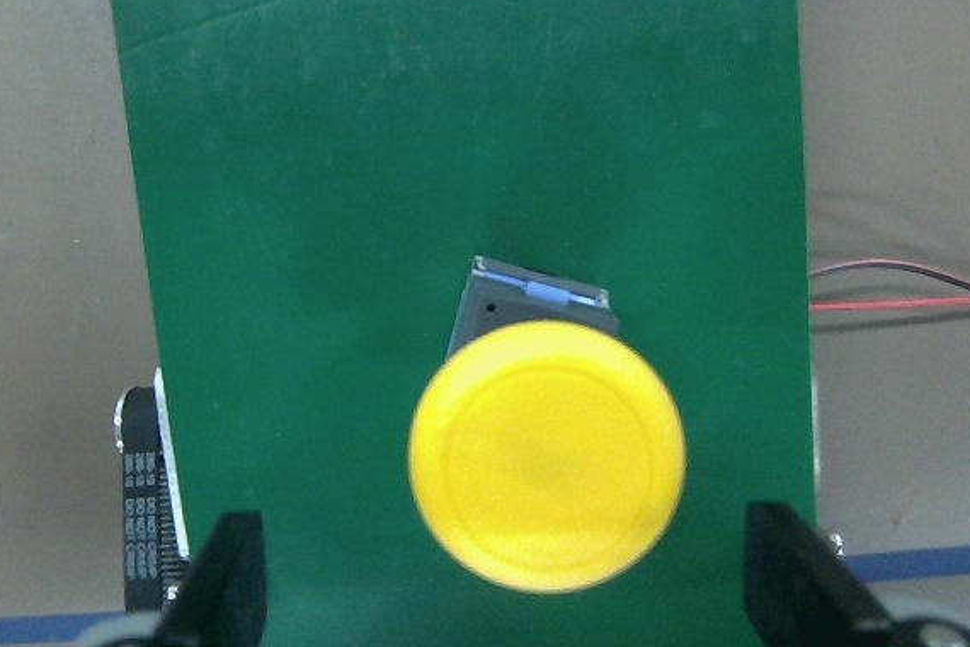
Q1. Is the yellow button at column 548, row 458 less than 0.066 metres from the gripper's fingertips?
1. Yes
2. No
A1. 1.

